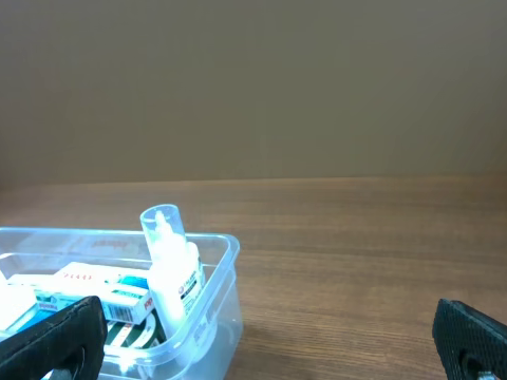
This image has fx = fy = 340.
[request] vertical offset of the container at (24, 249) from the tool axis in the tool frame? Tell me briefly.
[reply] Shift 15.7 centimeters down.
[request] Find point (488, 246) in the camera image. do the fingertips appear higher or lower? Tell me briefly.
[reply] In the camera image, the fingertips appear lower than point (488, 246).
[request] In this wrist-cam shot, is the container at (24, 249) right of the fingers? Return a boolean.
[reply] False
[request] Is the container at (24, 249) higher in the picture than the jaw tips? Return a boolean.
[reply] True.
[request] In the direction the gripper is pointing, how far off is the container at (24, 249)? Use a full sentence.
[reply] Counting only the direction the gripper points, the container at (24, 249) is ahead of the jaw tips by 25.6 centimeters.
